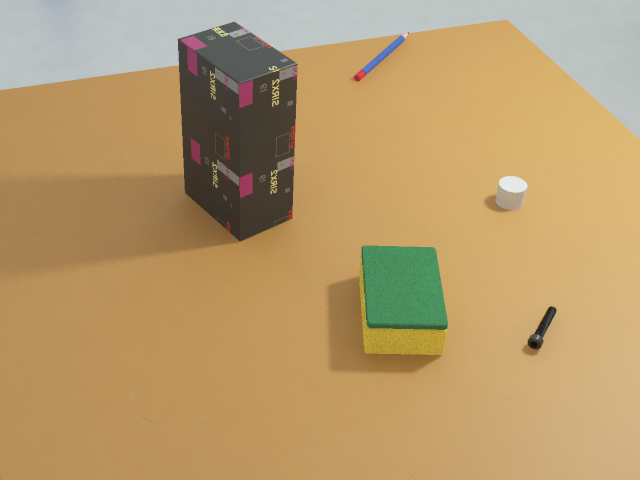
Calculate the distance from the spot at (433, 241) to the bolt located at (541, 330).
The direct distance between the spot at (433, 241) and the bolt located at (541, 330) works out to 0.151 metres.
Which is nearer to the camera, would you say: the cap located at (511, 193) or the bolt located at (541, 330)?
Of the cap located at (511, 193) and the bolt located at (541, 330), the one in front from the camera's view is the bolt.
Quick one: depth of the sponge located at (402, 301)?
The estimated depth of the sponge located at (402, 301) from the camera is 0.846 metres.
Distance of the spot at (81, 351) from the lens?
In camera coordinates, the spot at (81, 351) has a depth of 0.834 metres.
